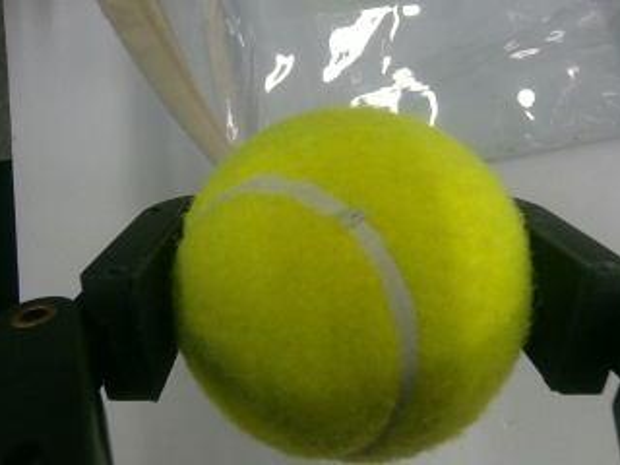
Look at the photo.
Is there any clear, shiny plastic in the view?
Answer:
Yes, a clear, shiny plastic sheet or bag is at the top.
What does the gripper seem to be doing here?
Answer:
It seems to be grasping or holding a ball between its two dark jaws.
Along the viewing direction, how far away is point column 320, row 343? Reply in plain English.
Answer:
Roughly 6.5 cm.
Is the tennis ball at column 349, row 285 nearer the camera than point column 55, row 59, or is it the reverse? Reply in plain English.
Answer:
The tennis ball at column 349, row 285 is nearer.
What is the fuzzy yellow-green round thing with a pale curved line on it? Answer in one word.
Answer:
Ball
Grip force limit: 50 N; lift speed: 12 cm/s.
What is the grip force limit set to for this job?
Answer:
50 N
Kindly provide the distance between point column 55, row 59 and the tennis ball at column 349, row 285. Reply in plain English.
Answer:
I'd say 28.0 cm.
